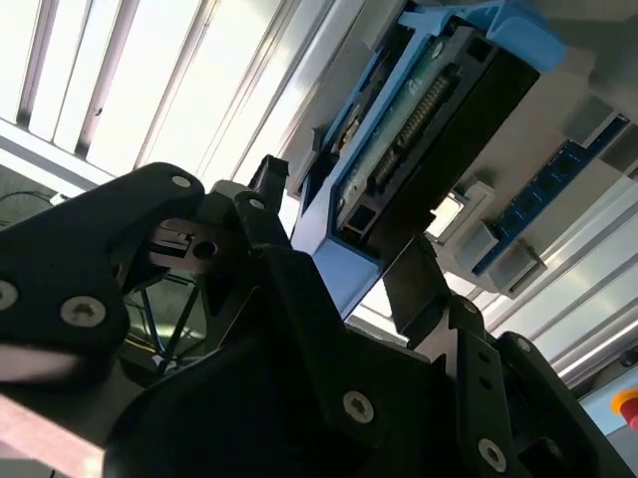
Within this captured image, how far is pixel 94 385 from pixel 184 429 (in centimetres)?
1.7

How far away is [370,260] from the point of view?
0.13 m

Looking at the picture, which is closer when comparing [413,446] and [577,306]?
[413,446]

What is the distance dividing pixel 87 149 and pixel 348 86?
0.621 ft

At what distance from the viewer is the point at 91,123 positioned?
10.62 inches

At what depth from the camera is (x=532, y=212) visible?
257mm

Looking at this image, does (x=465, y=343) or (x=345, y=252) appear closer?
(x=465, y=343)

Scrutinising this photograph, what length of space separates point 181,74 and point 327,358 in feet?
0.78

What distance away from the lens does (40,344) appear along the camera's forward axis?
5.4 cm

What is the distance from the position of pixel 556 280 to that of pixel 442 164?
0.27 meters

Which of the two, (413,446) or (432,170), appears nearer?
(413,446)

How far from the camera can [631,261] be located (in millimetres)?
313

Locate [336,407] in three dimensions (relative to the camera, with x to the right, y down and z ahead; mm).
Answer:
(3, 27, 62)

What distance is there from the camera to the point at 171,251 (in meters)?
0.10

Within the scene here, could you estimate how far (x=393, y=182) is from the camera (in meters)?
0.12

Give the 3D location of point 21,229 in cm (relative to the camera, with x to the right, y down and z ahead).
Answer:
(-5.2, -0.1, 6.8)

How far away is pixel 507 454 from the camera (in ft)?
0.23
